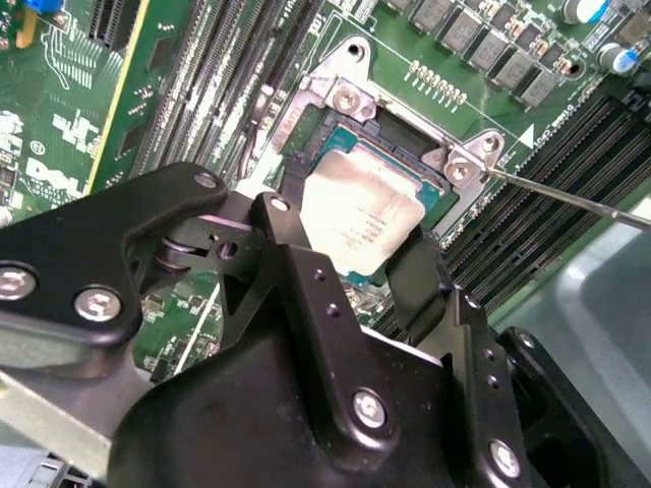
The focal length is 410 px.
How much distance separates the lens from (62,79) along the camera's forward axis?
134mm

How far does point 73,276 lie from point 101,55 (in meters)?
0.099

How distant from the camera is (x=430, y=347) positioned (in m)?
0.110

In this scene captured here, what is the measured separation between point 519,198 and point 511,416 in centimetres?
9.4

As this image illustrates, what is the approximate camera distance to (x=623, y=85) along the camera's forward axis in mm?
120

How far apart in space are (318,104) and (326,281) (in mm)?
73

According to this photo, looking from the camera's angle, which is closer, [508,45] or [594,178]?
[508,45]

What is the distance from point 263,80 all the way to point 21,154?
9.7 centimetres

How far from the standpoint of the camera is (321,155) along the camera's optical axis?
13.7 centimetres

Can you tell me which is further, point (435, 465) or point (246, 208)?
point (246, 208)

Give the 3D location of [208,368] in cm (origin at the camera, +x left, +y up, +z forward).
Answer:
(1.8, -2.0, 6.3)

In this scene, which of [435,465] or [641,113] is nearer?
[435,465]

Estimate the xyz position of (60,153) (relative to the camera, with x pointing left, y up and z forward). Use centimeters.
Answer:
(9.8, 3.3, 14.8)

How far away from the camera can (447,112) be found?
13.5cm

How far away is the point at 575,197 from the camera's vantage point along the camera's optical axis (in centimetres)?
10.9

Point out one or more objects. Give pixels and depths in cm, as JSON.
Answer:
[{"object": "socket", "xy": [350, 103], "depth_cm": 13.1}, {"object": "cpu", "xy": [360, 208], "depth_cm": 14.2}]

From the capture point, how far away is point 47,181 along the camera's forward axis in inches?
6.11

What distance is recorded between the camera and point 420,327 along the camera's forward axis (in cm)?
12.1
